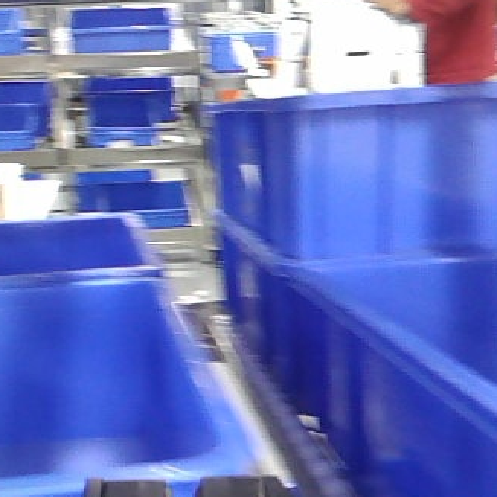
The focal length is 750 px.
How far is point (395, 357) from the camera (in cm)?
49.5
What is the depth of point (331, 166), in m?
0.710
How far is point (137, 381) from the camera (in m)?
0.712
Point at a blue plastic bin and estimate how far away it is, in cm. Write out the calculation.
Pixel: (339, 174)
Edge pixels: (414, 89), (424, 248)
Size in the image = √((424 - 414)² + (248 - 89)²) = 159 px
Real size ≈ 15.2 cm
Depth = focal length · real size / size in the image = 750 · 15.2 / 159 = 71.7 cm
